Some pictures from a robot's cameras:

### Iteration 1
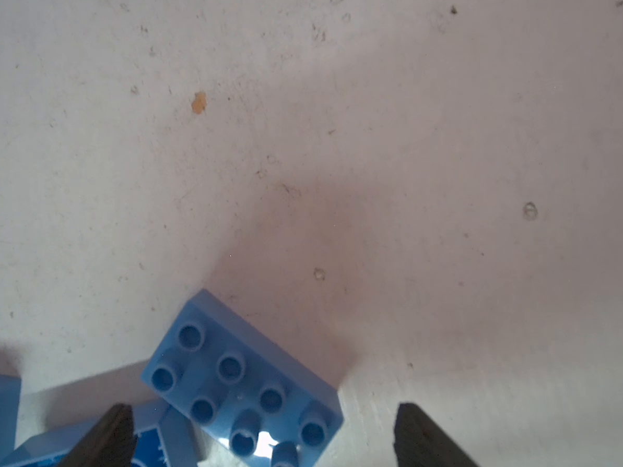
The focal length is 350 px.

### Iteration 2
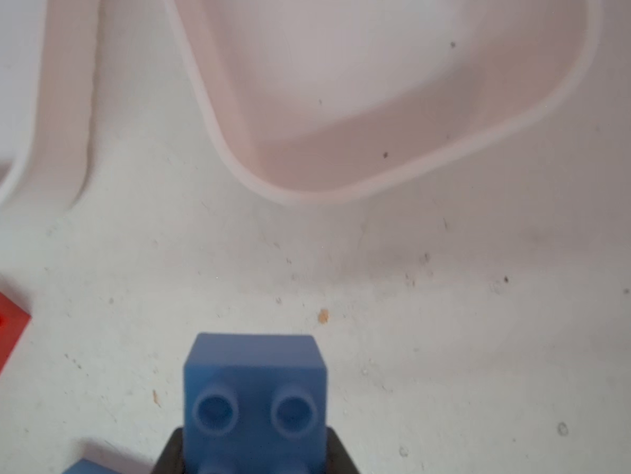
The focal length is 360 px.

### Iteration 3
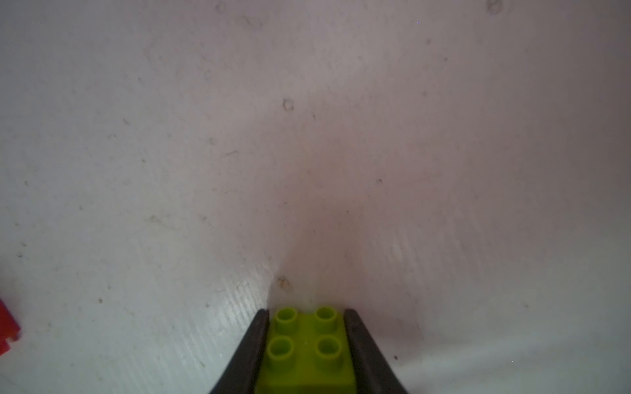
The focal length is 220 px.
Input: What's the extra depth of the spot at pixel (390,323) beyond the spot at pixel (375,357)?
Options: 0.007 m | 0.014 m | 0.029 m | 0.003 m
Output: 0.029 m
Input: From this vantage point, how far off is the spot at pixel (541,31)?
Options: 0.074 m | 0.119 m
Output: 0.074 m
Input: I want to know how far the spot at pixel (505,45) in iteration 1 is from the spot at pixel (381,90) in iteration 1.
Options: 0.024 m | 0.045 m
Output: 0.045 m
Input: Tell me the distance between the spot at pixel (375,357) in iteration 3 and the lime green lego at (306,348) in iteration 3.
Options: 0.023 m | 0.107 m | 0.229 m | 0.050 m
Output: 0.023 m
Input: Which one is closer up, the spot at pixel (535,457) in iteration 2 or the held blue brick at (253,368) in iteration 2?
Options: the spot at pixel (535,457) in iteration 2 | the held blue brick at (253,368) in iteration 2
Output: the held blue brick at (253,368) in iteration 2
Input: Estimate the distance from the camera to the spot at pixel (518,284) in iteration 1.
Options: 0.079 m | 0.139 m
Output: 0.139 m
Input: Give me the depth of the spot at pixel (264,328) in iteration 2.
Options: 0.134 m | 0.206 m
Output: 0.206 m
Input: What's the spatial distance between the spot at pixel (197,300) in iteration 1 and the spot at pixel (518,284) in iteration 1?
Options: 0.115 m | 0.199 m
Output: 0.115 m
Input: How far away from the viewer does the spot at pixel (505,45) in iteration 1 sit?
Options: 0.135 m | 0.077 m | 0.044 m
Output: 0.135 m
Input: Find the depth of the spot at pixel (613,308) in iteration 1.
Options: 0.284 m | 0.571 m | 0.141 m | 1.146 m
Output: 0.141 m
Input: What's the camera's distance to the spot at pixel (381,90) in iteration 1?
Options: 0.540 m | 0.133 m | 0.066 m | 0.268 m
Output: 0.133 m
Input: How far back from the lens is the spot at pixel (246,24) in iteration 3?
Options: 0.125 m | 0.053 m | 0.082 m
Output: 0.082 m
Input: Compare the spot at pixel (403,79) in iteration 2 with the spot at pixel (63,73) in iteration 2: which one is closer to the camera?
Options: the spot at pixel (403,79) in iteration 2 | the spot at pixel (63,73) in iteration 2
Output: the spot at pixel (63,73) in iteration 2
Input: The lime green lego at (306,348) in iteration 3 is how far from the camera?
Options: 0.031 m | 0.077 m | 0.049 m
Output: 0.077 m
